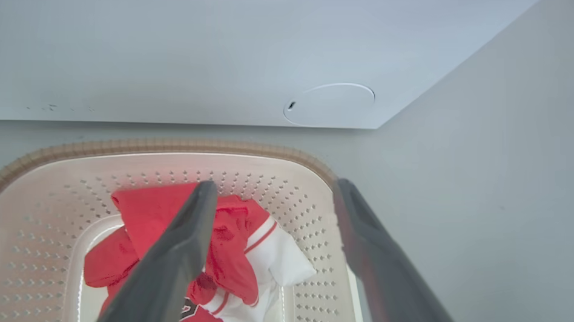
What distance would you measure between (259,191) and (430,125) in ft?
1.204

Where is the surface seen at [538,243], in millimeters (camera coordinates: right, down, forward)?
(433, 143, 504)

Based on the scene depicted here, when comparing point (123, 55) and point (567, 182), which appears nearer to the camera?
point (123, 55)

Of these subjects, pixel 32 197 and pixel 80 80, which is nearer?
pixel 32 197

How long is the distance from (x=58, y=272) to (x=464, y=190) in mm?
579

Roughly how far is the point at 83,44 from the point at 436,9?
0.951 ft

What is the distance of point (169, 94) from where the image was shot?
1.065 feet

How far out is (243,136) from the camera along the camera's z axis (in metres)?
0.431

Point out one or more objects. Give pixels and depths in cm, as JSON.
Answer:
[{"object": "basket", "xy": [17, 234], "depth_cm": 23.5}]

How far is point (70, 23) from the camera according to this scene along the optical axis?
22.1cm

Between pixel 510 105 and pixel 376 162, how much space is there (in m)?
0.357

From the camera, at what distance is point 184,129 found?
40.5 centimetres

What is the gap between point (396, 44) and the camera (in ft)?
0.923

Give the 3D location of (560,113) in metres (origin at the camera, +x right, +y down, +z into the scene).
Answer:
(0.595, -0.104, 0.643)

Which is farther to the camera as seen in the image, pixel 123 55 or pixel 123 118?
pixel 123 118

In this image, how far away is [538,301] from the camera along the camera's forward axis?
18.23 inches

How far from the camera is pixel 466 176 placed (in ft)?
1.694

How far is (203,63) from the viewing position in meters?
0.280
